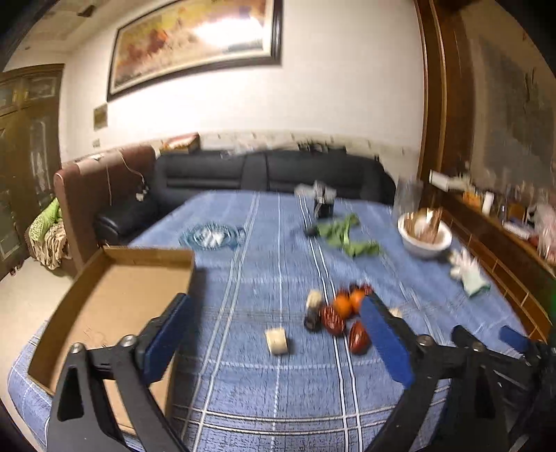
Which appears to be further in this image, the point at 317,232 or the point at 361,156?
the point at 361,156

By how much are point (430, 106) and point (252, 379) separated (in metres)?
1.67

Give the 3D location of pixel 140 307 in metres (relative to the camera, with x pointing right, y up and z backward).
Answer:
(-0.202, -0.110, -0.257)

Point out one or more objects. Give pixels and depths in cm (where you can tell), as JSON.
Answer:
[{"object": "white bowl", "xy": [424, 240], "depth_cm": 41.2}, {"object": "bench", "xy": [264, 264], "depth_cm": 39.2}, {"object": "fruits", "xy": [342, 315], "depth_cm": 26.9}, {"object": "glove", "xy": [469, 275]}, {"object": "open cardboard box", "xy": [104, 296], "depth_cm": 25.6}]

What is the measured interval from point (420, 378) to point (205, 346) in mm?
245

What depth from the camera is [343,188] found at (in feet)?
4.46

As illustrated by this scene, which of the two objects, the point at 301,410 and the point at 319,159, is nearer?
the point at 301,410

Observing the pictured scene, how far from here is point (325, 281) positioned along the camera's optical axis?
1.154 ft

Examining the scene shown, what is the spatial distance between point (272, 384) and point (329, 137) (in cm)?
159.8

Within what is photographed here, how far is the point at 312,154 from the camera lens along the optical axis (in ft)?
4.54

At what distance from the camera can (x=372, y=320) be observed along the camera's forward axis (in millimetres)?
94

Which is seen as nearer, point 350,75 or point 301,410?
point 301,410

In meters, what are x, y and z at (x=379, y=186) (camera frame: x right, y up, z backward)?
(0.685, 0.315, -1.293)

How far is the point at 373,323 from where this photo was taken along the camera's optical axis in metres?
0.09

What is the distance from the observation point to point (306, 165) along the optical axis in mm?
1350

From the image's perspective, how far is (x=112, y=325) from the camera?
0.21 meters

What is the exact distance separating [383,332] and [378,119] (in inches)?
67.76

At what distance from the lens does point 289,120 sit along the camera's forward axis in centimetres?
145.1
